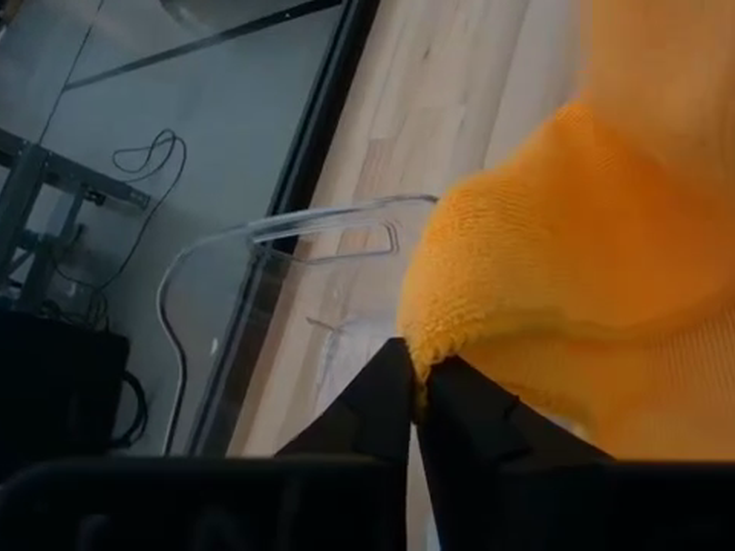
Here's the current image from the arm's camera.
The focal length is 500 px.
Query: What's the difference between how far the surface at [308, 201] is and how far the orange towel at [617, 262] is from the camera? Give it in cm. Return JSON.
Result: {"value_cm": 21.6}
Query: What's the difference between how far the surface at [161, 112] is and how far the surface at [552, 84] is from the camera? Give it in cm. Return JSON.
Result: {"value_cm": 241.5}
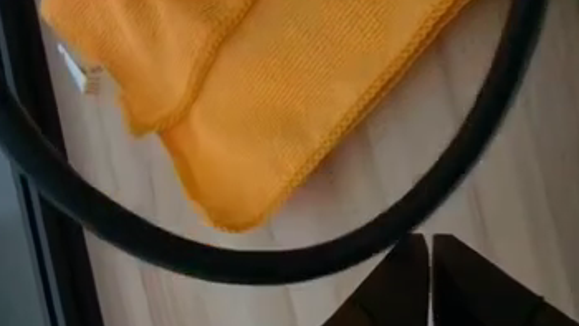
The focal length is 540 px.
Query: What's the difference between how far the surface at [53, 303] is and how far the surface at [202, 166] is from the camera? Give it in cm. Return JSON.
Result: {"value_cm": 6.8}
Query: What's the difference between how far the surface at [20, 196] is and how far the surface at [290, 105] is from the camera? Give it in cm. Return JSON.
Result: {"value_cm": 10.3}
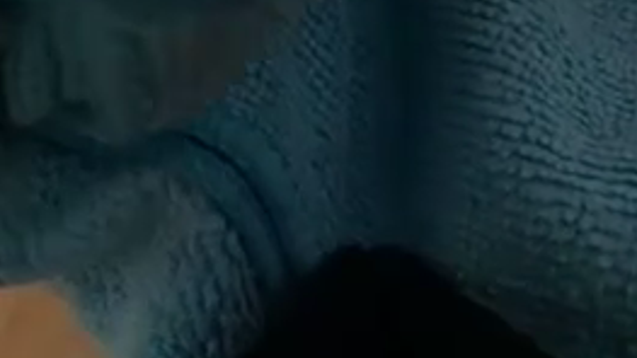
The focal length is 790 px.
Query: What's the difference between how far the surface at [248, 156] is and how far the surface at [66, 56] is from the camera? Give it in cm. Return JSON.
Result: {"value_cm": 2.3}
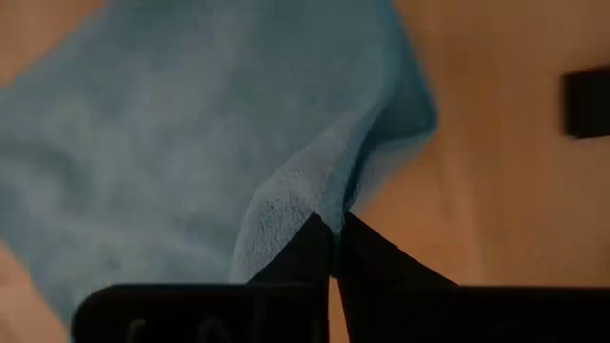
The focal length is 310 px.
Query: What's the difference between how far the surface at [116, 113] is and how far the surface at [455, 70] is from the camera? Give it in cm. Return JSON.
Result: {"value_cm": 4.3}
